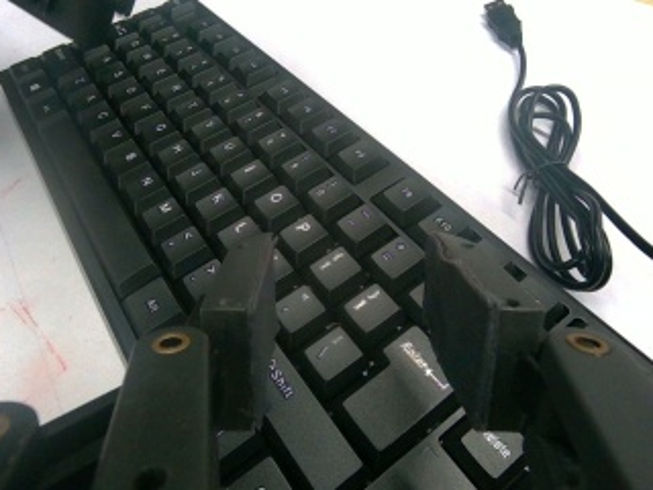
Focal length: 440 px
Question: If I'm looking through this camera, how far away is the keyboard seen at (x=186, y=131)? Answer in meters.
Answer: 0.203

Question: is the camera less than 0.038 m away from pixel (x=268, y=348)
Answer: nope

